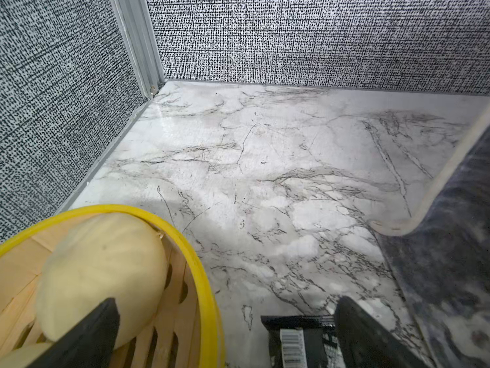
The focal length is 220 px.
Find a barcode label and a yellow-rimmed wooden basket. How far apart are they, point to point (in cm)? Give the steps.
Barcode label: pixel (294, 344), depth ≈ 13.2 cm
Yellow-rimmed wooden basket: pixel (202, 273), depth ≈ 12.4 cm
Difference in the image plane ≈ 7.0 cm
Depth difference = 13.2 - 12.4 = 0.8 cm
Total distance = √(difference in the image plane² + depth difference²) = √(7.0² + 0.8²) = 7.0 cm
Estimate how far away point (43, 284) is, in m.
0.125
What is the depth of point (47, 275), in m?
0.126
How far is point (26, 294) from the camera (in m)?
0.159
